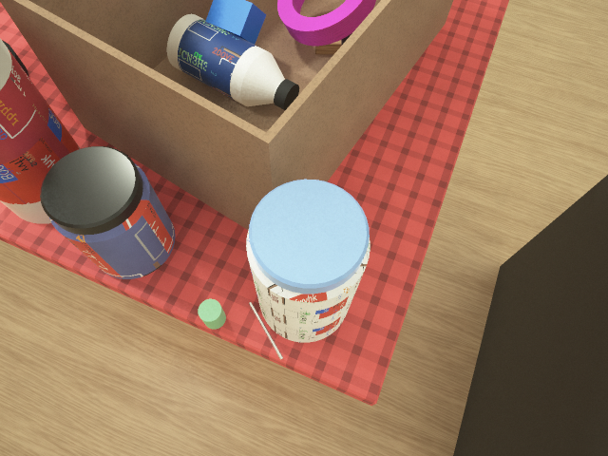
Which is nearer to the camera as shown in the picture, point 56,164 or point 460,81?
point 56,164

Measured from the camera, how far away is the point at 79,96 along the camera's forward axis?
0.420m

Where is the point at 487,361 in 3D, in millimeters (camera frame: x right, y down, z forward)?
(487, 354, 1180)

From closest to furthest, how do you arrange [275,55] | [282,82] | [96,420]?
[282,82] → [275,55] → [96,420]

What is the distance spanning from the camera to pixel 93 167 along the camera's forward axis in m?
0.342

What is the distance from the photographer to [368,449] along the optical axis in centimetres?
116.5

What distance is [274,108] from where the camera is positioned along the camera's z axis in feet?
1.663

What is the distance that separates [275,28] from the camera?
56.3 cm

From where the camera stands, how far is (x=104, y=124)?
443 millimetres

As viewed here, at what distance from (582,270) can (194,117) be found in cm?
84.4

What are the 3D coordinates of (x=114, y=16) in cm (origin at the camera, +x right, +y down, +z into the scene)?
(-18.9, -21.1, 44.3)

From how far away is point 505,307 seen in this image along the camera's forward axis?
3.947ft

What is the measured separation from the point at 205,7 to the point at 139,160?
8.84 inches

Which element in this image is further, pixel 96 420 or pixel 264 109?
pixel 96 420

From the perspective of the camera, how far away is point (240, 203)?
397 mm

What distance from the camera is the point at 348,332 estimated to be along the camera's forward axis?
1.318ft

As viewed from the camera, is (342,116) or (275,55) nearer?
(342,116)

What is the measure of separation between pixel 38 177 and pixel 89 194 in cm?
9.0

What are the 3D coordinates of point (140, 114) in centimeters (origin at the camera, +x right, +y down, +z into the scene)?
(-13.5, -9.4, 36.8)

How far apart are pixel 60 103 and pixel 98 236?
0.259 metres

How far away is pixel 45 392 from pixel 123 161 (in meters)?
1.146

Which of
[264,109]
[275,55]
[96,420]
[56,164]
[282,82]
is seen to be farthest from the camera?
[96,420]

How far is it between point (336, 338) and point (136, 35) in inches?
14.99
